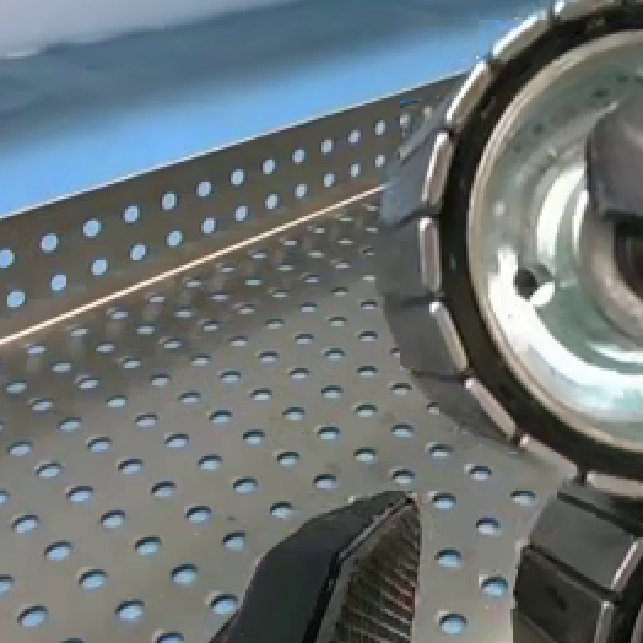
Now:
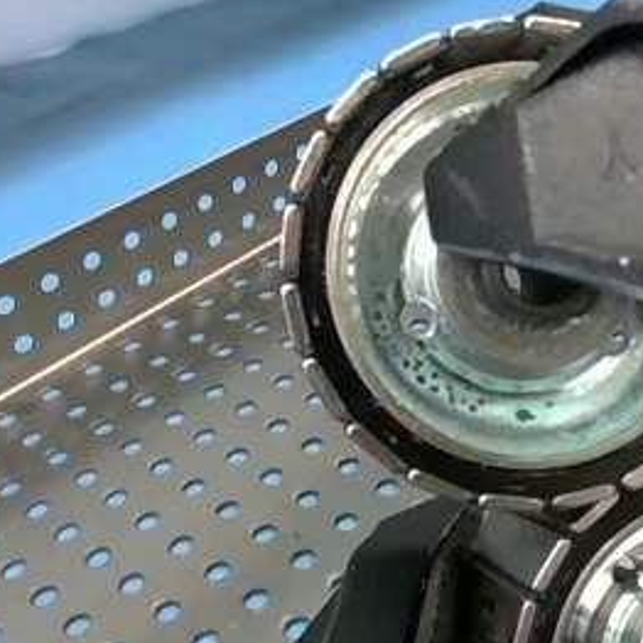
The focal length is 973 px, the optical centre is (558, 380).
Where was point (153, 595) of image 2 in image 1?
[75, 563]
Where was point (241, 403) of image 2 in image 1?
[183, 392]
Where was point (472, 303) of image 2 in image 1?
moved
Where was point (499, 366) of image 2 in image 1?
moved
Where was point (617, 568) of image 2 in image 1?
moved
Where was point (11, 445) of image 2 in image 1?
out of view
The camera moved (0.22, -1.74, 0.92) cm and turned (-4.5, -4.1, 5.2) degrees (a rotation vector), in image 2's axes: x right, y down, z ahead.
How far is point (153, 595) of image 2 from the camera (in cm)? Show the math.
In image 1: (75, 563)
Lens distortion: small
Corrected for the turn = (75, 563) rotated by (4.5, 4.1, -5.2) degrees = (179, 518)
Parallax in y = 518 − 595 = -77 px
Pixels from centre = 518 − 380 = 138 px
Depth = (focal length × move down − pixels from centre × move ahead) / parallax = (973 × (-1.74) − 138 × 0.92) / (-77) = (-1693.02 − 126.96) / (-77) = -1819.98 / (-77) = 23.6 cm
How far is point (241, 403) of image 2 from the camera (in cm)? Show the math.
In image 1: (183, 392)
Lens distortion: small
Corrected for the turn = (183, 392) rotated by (4.5, 4.1, -5.2) degrees = (260, 346)
Parallax in y = 346 − 403 = -57 px
Pixels from centre = 346 − 380 = -34 px
Depth = (focal length × move down − pixels from centre × move ahead) / parallax = (973 × (-1.74) − (-34) × 0.92) / (-57) = (-1693.02 − (-31.28)) / (-57) = -1661.74 / (-57) = 29.2 cm
